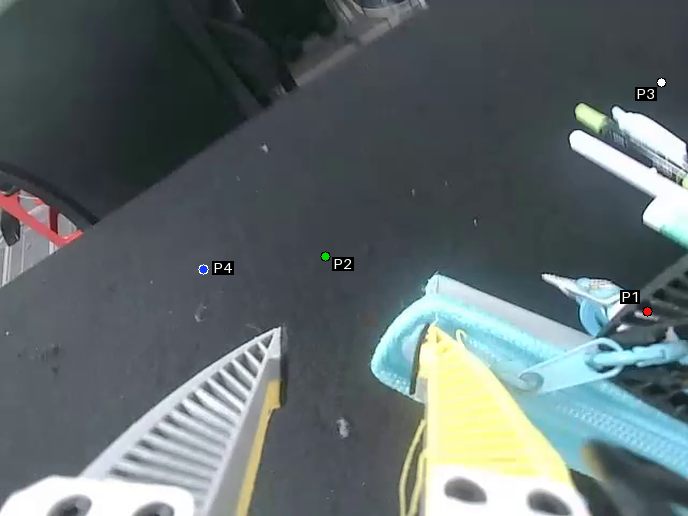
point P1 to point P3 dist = 333 mm
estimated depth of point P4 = 507 mm
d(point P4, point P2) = 142 mm
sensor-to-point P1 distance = 137 mm
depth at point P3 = 381 mm
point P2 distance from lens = 445 mm
